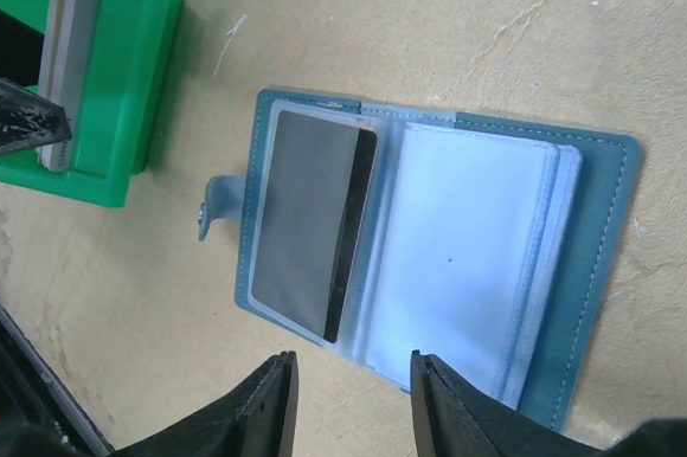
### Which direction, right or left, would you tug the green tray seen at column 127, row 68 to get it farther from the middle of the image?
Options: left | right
left

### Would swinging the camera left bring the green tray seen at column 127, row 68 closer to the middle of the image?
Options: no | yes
yes

